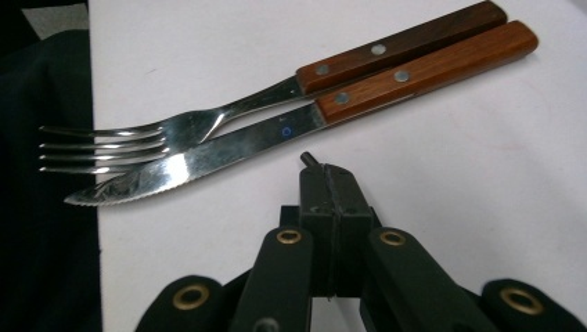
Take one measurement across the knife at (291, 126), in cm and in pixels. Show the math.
Physical size ≈ 19.1 cm
Opposite edges: (91, 205), (532, 33)
Size in the image = √((532 - 91)² + (205 - 33)²) = 473 px
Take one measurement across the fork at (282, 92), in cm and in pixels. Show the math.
Physical size ≈ 17.0 cm
Opposite edges: (42, 161), (442, 48)
Size in the image = √((442 - 42)² + (161 - 48)²) = 416 px
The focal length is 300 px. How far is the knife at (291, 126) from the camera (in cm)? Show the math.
Depth = focal length · physical size / size in the image = 300 · 19.1 / 473 = 12.1 cm
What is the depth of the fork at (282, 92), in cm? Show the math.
Depth = focal length · physical size / size in the image = 300 · 17.0 / 416 = 12.3 cm
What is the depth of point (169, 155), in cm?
12.2
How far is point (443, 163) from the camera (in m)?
0.12
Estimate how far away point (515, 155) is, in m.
0.11
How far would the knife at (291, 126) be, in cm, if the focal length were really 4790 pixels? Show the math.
Depth = focal length · physical size / size in the image = 4790 · 19.1 / 473 = 193.4 cm
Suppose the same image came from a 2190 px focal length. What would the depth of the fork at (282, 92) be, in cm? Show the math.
Depth = focal length · physical size / size in the image = 2190 · 17.0 / 416 = 89.5 cm
